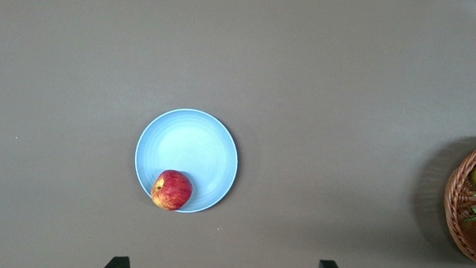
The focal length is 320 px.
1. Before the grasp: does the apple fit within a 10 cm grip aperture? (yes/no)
Yes.
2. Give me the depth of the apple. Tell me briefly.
Its depth is about 57.8 cm.
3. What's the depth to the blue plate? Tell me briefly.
It's about 62.7 cm away.
